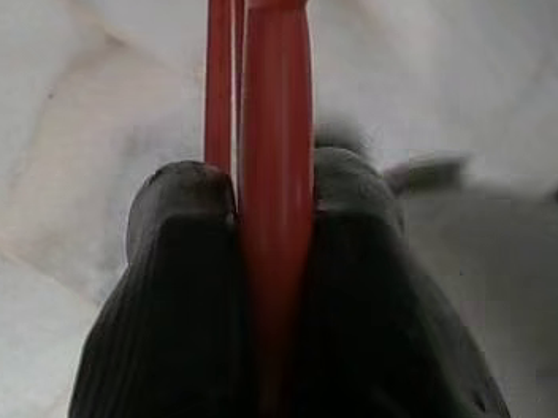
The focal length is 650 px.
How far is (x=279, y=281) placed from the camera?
0.231 ft

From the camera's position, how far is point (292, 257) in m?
0.070

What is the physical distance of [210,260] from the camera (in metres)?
0.066

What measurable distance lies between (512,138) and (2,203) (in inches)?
20.18

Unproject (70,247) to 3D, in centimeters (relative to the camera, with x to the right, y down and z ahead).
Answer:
(-21.5, 4.0, 65.5)

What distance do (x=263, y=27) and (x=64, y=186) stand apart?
614 millimetres

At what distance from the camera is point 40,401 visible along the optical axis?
682 mm

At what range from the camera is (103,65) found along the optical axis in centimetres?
62.1

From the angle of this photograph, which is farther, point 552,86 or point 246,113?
point 552,86

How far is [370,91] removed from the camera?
626mm

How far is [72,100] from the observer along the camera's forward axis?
0.628 m

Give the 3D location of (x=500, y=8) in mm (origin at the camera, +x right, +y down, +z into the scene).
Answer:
(207, -189, 615)

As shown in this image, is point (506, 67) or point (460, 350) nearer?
point (460, 350)

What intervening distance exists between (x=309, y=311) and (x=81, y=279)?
63.2cm

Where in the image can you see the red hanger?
(273,84)

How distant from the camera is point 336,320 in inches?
2.48
